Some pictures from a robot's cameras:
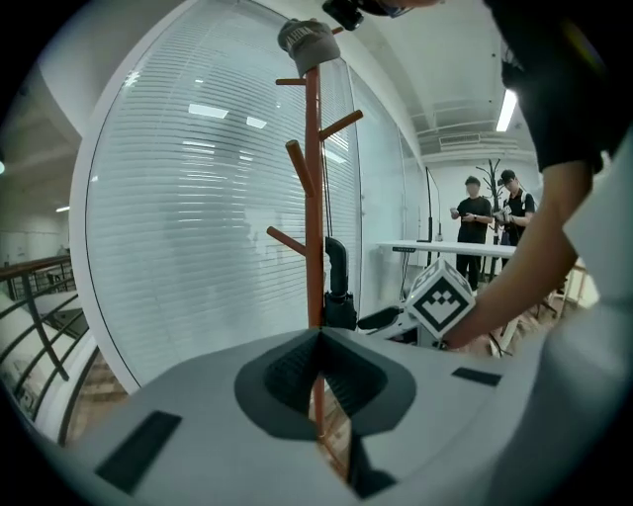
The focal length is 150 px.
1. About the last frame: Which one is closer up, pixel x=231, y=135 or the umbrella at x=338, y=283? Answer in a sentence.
Of the umbrella at x=338, y=283 and pixel x=231, y=135, the one nearer the lens is the umbrella at x=338, y=283.
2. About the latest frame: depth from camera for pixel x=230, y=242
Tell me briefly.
Pixel x=230, y=242 is at a depth of 38.6 centimeters.
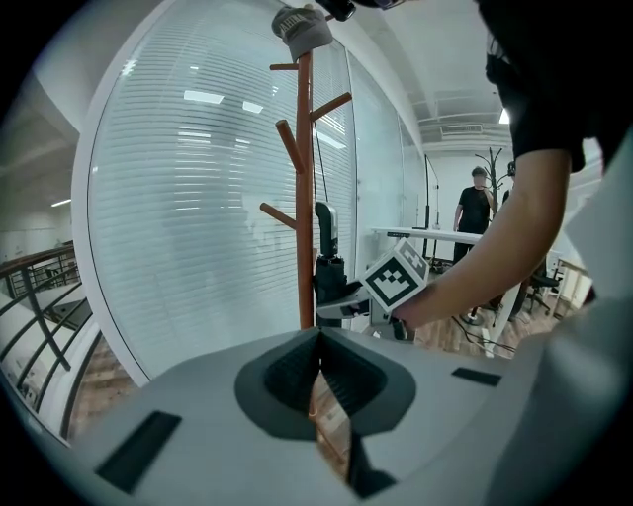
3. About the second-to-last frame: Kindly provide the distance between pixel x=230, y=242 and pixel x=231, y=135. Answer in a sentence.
Measured point to point, pixel x=230, y=242 and pixel x=231, y=135 are 32.3 centimeters apart.
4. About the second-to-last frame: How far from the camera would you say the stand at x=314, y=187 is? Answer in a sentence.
In camera coordinates, the stand at x=314, y=187 has a depth of 23.0 centimeters.
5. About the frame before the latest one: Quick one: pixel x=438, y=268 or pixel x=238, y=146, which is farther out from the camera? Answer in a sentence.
Of the two, pixel x=238, y=146 and pixel x=438, y=268, the farther is pixel x=238, y=146.
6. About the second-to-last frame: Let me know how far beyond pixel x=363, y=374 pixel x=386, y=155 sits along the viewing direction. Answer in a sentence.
The depth offset of pixel x=386, y=155 relative to pixel x=363, y=374 is 102.1 centimeters.
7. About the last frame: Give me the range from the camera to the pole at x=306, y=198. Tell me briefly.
The depth at the pole at x=306, y=198 is 26.1 centimeters.
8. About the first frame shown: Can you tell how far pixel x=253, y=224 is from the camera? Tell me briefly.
Pixel x=253, y=224 is at a depth of 43.0 centimeters.
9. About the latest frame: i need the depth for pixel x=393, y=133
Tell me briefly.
The camera is separated from pixel x=393, y=133 by 117.2 centimeters.
